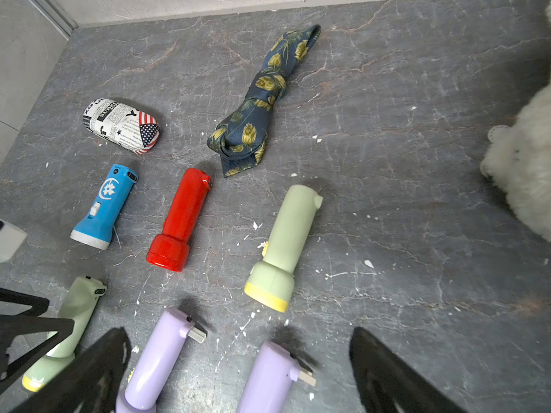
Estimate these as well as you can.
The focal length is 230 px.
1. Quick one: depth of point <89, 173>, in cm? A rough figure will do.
about 35 centimeters
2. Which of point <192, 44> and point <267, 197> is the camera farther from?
point <192, 44>
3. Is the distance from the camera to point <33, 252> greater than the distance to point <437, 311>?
yes
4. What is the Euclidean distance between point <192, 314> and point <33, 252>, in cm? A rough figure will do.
about 32 centimeters
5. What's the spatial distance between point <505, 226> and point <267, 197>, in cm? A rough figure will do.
about 22 centimeters
